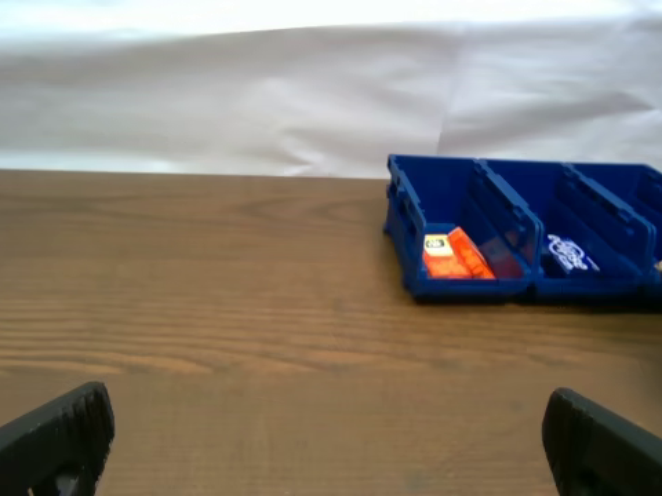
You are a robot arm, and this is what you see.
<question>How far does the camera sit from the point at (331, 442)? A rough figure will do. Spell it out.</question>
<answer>Twenty-eight centimetres.</answer>
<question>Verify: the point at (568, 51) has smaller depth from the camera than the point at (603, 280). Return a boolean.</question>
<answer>False</answer>
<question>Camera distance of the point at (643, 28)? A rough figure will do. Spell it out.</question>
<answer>Fifty-six centimetres.</answer>
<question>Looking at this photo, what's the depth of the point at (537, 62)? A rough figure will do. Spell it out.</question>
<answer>Fifty-seven centimetres.</answer>
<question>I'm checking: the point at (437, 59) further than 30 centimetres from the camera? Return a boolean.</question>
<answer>True</answer>
